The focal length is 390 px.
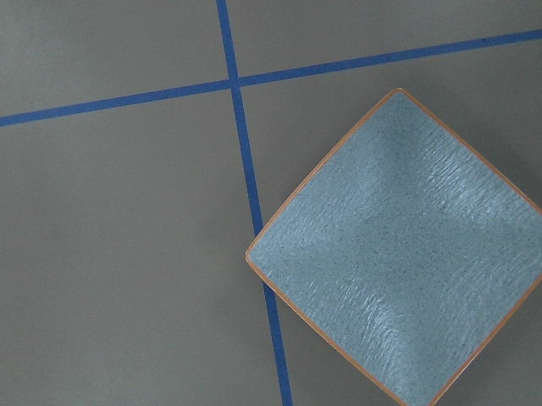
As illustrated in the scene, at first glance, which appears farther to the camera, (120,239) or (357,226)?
(120,239)

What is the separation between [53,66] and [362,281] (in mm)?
383

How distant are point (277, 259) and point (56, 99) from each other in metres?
0.288

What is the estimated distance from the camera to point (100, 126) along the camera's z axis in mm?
411

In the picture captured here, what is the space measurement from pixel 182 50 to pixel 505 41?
342 millimetres

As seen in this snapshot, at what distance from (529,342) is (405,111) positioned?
270 millimetres

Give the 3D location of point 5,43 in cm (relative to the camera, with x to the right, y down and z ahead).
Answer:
(-28.3, -17.2, 41.6)

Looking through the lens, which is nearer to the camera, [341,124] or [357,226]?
[357,226]

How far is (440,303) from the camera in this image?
0.349m

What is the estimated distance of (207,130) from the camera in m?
0.411

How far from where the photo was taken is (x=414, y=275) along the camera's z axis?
0.352 m

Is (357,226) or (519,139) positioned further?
(519,139)

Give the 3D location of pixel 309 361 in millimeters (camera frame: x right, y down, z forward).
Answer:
(39, 159, 398)

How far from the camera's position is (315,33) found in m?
0.416

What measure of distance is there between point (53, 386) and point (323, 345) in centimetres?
27.7

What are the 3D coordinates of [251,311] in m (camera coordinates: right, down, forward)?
(-0.020, 0.109, 0.401)

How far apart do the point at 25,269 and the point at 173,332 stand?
0.544 feet

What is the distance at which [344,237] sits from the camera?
1.159 feet

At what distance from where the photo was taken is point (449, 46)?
415 mm

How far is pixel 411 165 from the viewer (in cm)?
35.5

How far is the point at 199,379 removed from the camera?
15.66 inches
